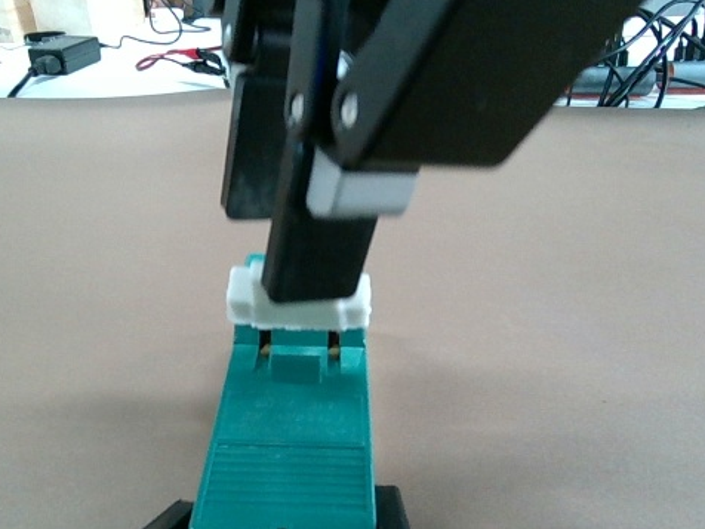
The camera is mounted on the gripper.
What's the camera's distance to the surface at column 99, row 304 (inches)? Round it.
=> 10 inches
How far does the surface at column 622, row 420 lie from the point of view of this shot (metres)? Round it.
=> 0.20 metres
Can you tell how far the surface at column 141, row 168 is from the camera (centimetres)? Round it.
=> 40 centimetres
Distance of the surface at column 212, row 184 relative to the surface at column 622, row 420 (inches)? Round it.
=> 11 inches
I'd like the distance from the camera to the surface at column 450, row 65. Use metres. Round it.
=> 0.09 metres
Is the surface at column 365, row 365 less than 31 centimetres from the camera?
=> Yes
